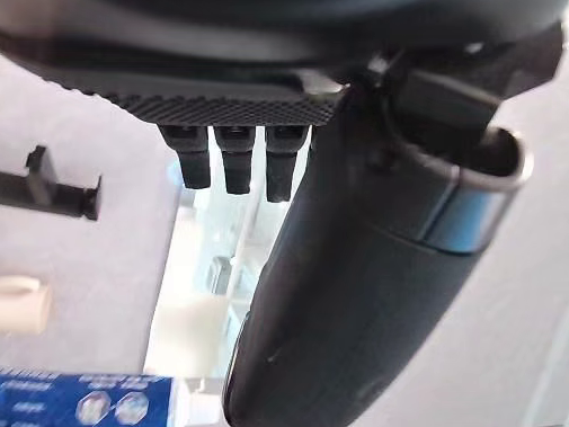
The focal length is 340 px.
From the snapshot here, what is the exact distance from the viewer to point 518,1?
0.045 m

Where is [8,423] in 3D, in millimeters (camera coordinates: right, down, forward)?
(-136, 103, 154)

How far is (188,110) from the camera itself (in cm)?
7.4

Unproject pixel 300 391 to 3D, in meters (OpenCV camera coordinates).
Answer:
(0.003, 0.039, 0.073)

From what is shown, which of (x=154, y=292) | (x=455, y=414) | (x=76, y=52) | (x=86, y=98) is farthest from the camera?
(x=455, y=414)

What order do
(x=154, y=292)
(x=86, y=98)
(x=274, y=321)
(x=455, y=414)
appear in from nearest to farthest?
(x=274, y=321) < (x=86, y=98) < (x=154, y=292) < (x=455, y=414)

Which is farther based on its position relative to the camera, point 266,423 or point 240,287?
point 240,287

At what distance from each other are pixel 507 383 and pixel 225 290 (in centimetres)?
78.1

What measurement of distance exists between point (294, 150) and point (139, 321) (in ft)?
1.936

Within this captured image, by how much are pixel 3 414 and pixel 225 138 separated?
173 millimetres

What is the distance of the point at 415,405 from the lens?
2.625 ft

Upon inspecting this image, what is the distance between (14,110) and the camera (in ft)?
1.598

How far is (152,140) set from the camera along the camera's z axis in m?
0.567

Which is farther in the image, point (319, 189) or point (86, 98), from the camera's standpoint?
point (86, 98)

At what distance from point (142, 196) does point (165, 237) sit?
8.1 centimetres

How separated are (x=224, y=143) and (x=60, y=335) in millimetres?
612

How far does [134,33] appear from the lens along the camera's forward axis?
4.6 centimetres

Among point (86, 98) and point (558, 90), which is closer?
point (86, 98)

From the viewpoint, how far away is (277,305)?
0.071 m

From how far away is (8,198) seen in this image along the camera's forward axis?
0.437m

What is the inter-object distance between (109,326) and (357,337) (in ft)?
2.124

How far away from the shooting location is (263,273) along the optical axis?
0.264 feet

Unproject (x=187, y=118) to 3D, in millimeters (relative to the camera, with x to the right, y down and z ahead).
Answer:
(-22, -22, 79)
